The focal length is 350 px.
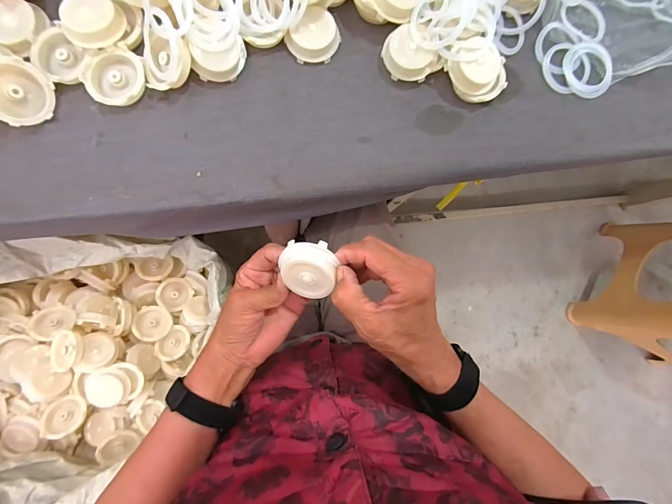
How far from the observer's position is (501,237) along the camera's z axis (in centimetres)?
110.9

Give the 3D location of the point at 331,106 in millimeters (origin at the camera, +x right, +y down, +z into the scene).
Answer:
(-5, -158, 381)

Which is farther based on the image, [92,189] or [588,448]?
[588,448]

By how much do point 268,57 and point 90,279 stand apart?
448mm

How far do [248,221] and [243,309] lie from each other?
119 millimetres

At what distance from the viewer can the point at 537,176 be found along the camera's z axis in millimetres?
1087

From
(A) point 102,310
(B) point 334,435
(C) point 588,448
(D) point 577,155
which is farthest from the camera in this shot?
(C) point 588,448

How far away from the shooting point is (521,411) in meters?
1.082

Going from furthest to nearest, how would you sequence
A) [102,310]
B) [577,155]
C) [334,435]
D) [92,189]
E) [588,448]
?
[588,448] > [102,310] > [577,155] > [92,189] > [334,435]

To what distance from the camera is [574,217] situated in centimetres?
112.2

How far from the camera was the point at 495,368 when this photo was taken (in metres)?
1.091

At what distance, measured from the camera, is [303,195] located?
37.5 cm

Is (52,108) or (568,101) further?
(568,101)

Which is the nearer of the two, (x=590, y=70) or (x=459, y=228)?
(x=590, y=70)

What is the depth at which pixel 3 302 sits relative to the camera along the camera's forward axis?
540 mm

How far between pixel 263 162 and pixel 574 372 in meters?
1.204

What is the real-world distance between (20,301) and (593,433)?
1.487m

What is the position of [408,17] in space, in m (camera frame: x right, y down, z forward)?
(0.076, -0.244, 0.365)

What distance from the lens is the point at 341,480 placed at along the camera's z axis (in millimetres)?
220

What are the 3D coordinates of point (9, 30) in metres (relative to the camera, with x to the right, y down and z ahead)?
(-0.323, -0.219, 0.346)

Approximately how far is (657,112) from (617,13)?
129 mm

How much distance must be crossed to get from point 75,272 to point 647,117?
0.823 meters

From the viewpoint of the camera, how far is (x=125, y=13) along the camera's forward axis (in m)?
0.354
